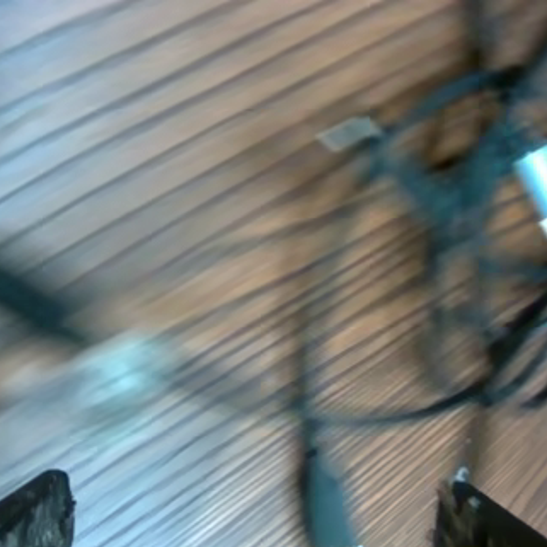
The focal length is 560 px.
(1) fingers to the plug at (x=331, y=534) how far
In inches, please. Tell me briefly.
Solution: About 3.6 in.
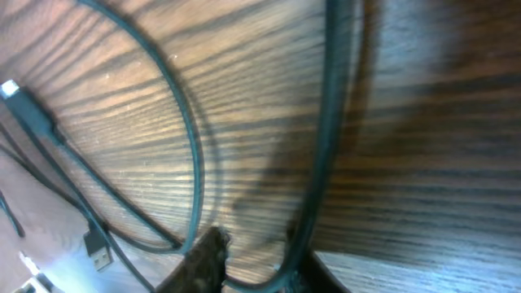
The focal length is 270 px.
(2) fingers to the plug at (x=98, y=251) how far
In inches, please. Tell me briefly.
Solution: About 7.3 in.
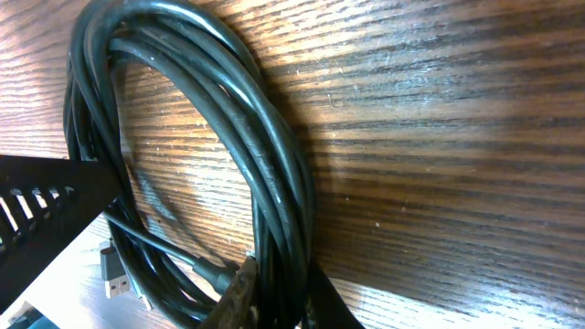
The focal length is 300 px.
(3) fingers to the plug at (x=114, y=277) how far
In inches, please. Tell me briefly.
Solution: About 5.3 in.
